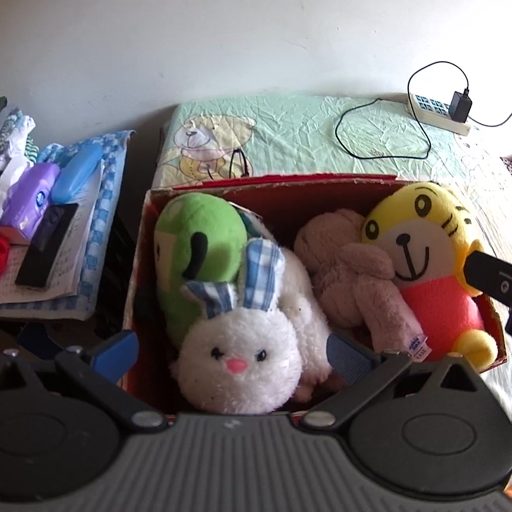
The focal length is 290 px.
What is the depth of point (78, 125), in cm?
59.7
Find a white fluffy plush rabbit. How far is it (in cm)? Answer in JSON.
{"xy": [240, 361], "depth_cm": 15.4}
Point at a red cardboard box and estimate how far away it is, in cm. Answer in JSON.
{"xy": [285, 201], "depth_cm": 25.8}
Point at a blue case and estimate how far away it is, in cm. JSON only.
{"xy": [82, 164], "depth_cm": 46.2}
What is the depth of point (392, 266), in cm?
20.2
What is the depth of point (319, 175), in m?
0.245
